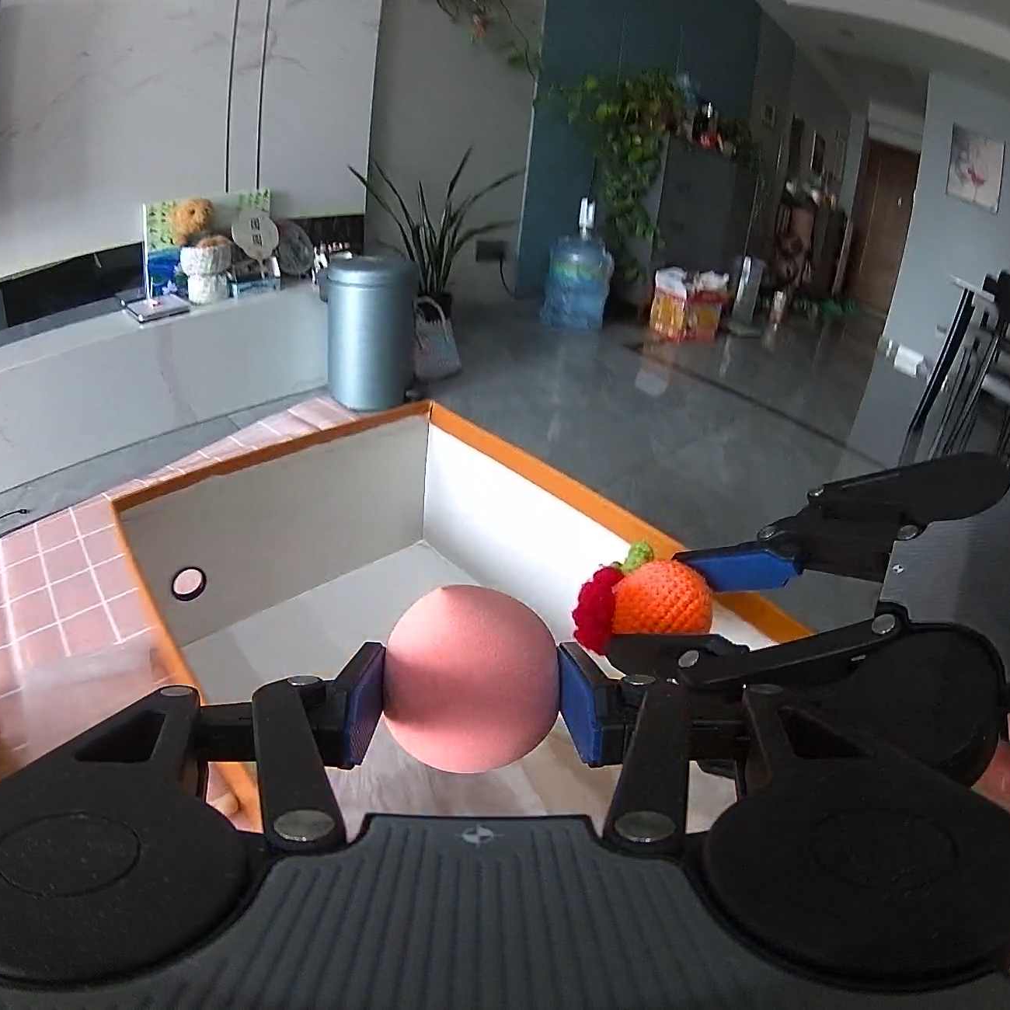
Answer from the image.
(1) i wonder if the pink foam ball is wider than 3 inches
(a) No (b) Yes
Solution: (a)
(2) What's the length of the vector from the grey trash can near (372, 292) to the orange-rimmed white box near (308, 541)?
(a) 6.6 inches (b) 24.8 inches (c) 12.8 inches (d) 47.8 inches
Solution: (d)
